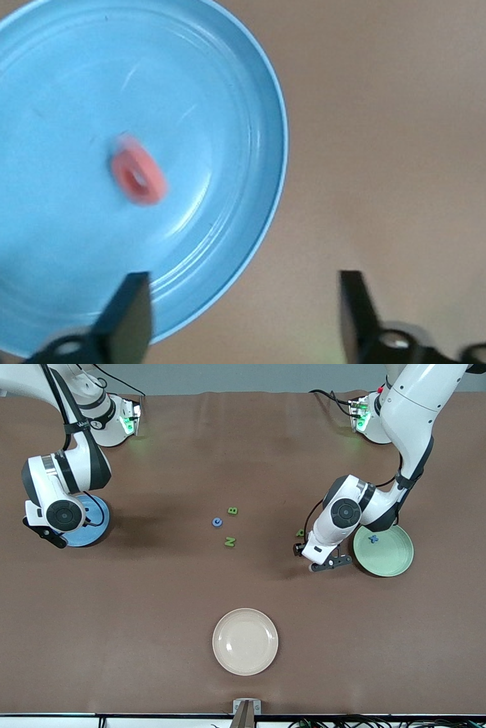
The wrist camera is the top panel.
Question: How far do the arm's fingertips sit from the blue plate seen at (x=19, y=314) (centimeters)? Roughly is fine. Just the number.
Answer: 14

